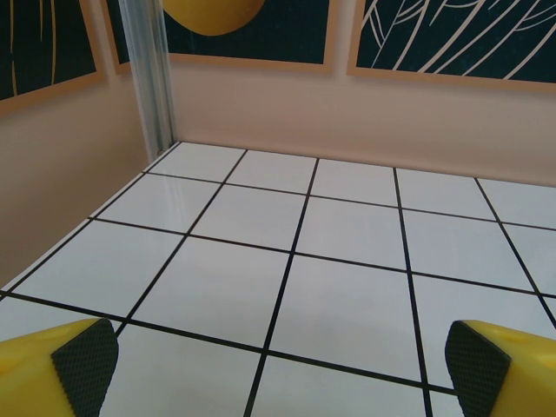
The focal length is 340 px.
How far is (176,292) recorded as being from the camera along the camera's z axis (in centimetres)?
26.2

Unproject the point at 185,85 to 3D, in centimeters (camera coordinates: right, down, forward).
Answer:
(-13.1, -18.0, 49.3)

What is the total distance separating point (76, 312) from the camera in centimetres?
24.4

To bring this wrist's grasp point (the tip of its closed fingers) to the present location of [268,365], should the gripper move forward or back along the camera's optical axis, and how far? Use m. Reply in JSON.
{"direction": "forward", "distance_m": 0.120}

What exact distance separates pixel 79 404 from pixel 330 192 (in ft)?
1.106

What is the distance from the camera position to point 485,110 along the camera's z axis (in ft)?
1.391

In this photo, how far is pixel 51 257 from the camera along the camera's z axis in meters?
0.289

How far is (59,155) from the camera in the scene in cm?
34.6

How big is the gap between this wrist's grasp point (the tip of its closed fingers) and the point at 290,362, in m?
0.137

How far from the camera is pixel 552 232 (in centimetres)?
34.1

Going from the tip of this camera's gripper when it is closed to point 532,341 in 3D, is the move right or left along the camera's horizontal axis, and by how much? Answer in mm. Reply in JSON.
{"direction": "right", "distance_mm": 55}

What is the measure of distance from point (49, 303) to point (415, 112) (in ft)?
1.454

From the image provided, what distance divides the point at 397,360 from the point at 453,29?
368 mm

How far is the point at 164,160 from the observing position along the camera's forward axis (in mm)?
450

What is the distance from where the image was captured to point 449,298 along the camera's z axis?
0.869ft

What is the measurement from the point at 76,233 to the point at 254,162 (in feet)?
0.731

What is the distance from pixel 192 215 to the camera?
34.7cm

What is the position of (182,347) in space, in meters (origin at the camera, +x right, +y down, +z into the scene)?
(-0.061, 0.089, 0.223)

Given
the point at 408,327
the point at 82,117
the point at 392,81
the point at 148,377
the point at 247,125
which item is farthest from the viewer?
the point at 247,125

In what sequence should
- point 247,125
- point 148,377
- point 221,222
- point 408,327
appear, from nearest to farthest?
point 148,377, point 408,327, point 221,222, point 247,125

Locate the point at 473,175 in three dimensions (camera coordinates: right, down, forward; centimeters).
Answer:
(27.0, -4.8, 46.9)

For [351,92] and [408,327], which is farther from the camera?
[351,92]

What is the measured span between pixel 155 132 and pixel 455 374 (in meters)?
0.494

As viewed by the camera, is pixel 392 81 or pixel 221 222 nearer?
pixel 221 222

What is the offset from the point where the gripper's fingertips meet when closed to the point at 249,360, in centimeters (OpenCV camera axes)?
(-1.8, 6.1, 12.3)

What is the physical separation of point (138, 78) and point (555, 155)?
1.801 ft
